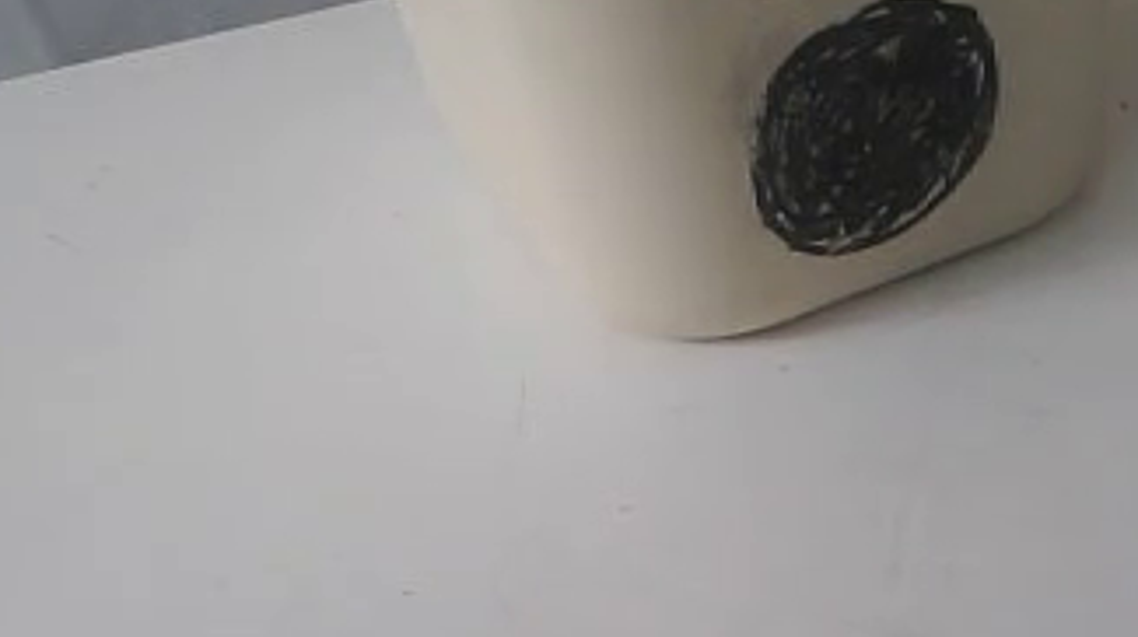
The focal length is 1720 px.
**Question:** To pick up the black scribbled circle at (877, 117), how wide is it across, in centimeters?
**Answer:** about 7.0 cm

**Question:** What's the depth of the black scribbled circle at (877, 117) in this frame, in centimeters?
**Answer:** about 43.0 cm

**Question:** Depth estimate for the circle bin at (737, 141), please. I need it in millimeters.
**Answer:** about 420 mm

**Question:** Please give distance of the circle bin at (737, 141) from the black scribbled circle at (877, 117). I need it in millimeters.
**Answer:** about 38 mm

